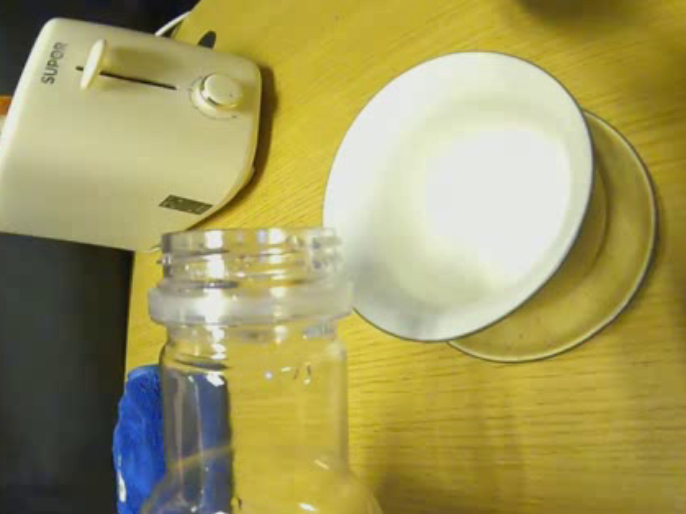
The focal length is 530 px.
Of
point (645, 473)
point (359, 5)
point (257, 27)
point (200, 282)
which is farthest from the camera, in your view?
point (257, 27)

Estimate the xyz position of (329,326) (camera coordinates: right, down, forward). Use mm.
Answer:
(-2, 14, 93)

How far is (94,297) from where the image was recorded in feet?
1.53

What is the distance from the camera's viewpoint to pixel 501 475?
0.15 meters

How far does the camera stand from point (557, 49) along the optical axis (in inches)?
7.14

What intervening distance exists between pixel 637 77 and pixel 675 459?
137 millimetres

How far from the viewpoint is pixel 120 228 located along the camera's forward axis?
0.34m

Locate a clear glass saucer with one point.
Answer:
(608, 266)

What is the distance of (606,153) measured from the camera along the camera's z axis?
0.15 metres

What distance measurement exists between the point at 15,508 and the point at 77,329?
0.655ft

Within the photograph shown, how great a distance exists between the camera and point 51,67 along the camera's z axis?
9.59 inches

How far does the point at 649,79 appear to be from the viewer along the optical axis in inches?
5.86

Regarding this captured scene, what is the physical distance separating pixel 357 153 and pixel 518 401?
0.329 feet

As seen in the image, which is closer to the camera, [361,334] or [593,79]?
[593,79]

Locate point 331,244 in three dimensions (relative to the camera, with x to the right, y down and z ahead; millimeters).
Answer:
(-2, -3, 95)

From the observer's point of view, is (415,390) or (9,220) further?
(9,220)

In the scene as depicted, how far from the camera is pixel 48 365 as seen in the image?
1.345 feet

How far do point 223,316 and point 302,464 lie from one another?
3.5 cm
